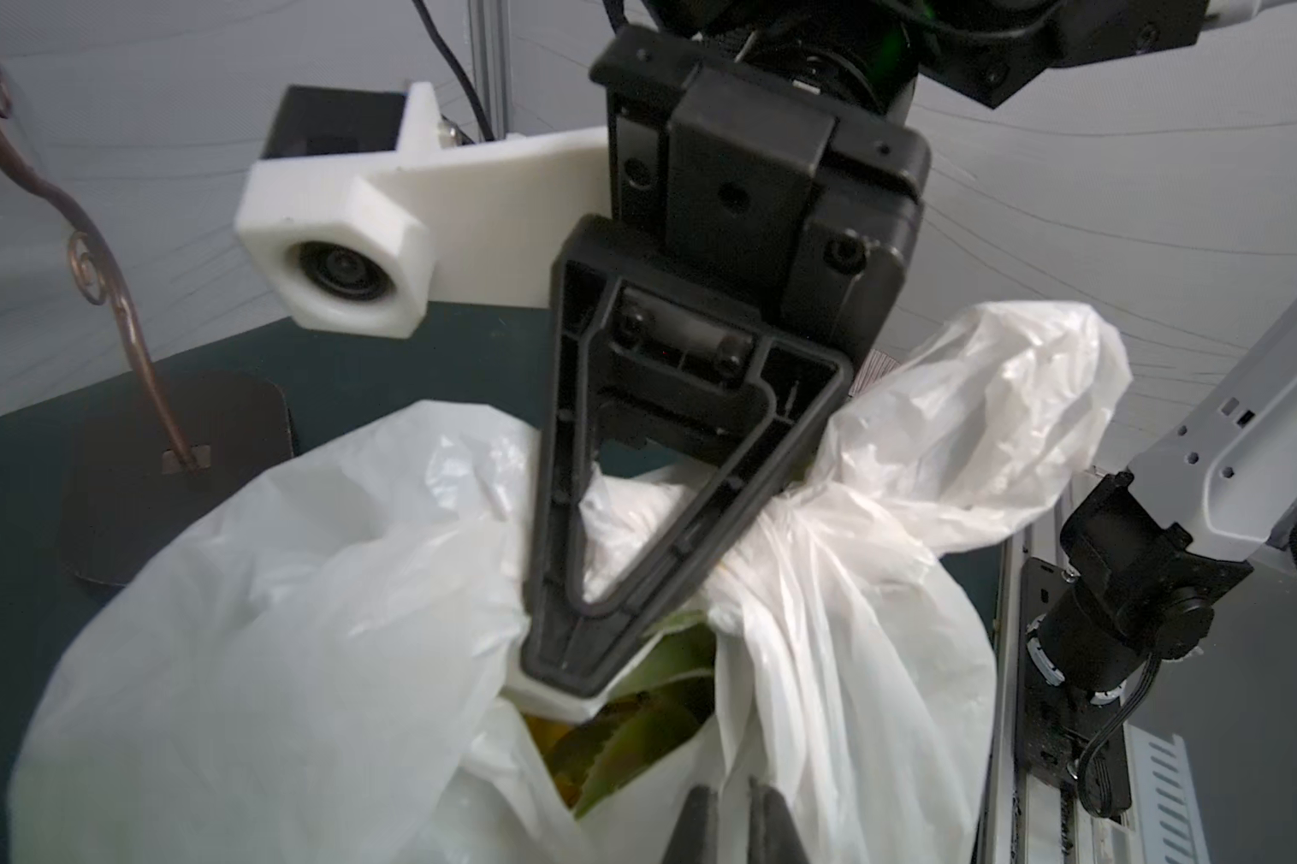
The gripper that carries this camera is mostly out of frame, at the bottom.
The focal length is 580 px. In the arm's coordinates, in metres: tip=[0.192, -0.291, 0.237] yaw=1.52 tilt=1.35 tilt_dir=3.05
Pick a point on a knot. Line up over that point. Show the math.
Knot: at (767, 541)
Going straight down, the gripper lands: below the image
Offset right in the image ≈ 0.002 m
Offset up in the image ≈ 0.037 m
Image right, in the arm's axes = (cos(yaw), sin(yaw)) = (cos(1.52), sin(1.52)) = (0.051, 0.999)
Image up, in the arm's axes = (-sin(yaw), cos(yaw)) = (-0.999, 0.051)
Move = offset right × image right + offset up × image up = 0.002 × (0.051, 0.999) + 0.037 × (-0.999, 0.051) = (-0.037, 0.004) m
New position = tip + move = (0.192, -0.291) + (-0.037, 0.004) = (0.155, -0.287) m
Distance to move = √((-0.037)² + 0.004²) = 0.037 m
Already lined up (within 0.02 m)? 0.037 ≥ 0.02, so no
